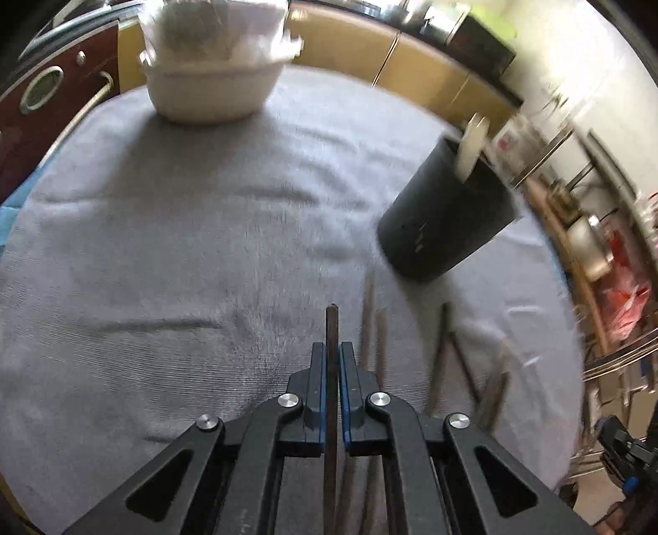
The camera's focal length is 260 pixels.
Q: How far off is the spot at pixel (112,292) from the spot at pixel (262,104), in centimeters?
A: roughly 27.4 cm
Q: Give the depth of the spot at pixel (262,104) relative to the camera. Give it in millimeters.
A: It's about 274 mm away.
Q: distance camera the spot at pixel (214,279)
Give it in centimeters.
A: Close to 16.0 cm.
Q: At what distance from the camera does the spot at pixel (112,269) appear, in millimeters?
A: Depth: 135 mm.
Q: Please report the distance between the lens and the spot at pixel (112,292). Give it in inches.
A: Maybe 5.1 in.
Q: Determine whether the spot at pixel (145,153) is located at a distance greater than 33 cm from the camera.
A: no
